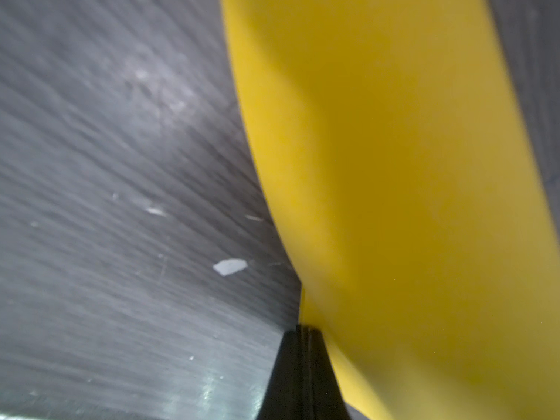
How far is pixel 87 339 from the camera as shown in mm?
92

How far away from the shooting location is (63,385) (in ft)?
0.364

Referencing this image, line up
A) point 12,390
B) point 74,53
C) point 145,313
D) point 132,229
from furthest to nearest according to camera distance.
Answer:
1. point 12,390
2. point 145,313
3. point 132,229
4. point 74,53

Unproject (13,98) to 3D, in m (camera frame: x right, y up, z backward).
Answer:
(-0.046, 0.018, -0.046)

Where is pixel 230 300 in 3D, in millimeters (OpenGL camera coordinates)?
(-16, -28, -83)

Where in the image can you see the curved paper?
[416,185]

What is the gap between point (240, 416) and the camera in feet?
0.491

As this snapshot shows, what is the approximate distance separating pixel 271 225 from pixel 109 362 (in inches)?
3.53

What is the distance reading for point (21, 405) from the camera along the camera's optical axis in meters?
0.119

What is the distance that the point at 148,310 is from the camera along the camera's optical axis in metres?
0.084

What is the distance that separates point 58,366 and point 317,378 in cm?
10.0

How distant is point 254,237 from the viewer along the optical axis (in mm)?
68

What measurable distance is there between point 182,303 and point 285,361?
0.122 feet

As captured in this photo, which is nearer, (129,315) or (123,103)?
(123,103)

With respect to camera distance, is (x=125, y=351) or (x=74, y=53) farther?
(x=125, y=351)

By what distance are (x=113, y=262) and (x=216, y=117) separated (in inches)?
1.94

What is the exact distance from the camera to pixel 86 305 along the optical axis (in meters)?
0.081

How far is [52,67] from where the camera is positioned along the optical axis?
0.043 meters
